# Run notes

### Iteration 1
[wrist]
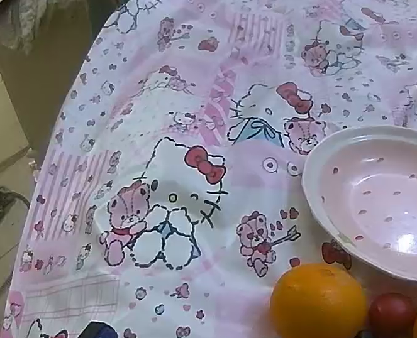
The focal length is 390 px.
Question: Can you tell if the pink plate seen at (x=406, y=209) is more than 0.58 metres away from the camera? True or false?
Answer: false

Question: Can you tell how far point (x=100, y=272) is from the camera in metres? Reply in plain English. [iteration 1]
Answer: About 0.274 metres.


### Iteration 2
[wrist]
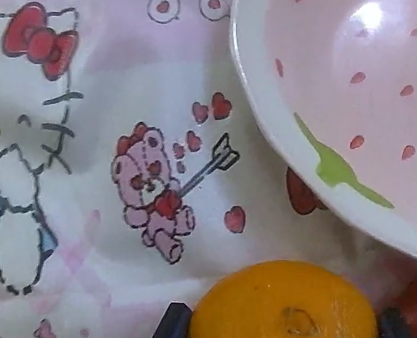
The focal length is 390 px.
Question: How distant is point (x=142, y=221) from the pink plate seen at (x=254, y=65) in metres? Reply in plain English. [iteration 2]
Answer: About 0.072 metres apart.


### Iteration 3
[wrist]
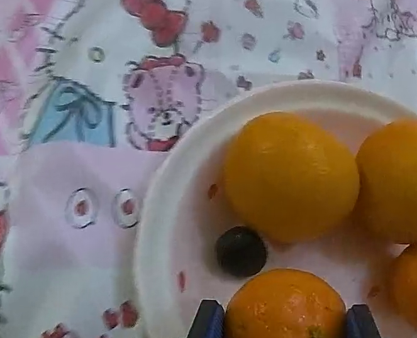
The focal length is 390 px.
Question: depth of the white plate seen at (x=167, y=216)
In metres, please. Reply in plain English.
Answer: It's roughly 0.172 metres from the lens.

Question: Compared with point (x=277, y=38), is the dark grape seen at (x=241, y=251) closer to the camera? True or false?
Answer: true

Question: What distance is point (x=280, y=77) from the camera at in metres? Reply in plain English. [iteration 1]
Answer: 0.486 metres, roughly.

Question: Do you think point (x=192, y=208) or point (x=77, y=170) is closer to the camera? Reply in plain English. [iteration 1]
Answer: I'd say point (x=192, y=208).

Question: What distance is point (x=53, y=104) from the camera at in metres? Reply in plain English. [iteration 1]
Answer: Close to 0.879 metres.

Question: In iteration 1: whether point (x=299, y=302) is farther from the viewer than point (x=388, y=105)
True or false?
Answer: false

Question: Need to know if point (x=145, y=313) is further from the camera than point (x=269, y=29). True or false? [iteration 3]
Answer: false

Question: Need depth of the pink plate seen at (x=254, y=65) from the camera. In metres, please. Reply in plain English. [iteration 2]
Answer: The depth is 0.144 metres.

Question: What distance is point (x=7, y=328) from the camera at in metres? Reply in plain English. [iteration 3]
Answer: I'd say 0.153 metres.

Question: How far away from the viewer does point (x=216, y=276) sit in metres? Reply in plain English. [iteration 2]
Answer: About 0.141 metres.

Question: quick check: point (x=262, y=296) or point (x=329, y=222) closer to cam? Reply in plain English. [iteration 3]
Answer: Point (x=262, y=296), I think.

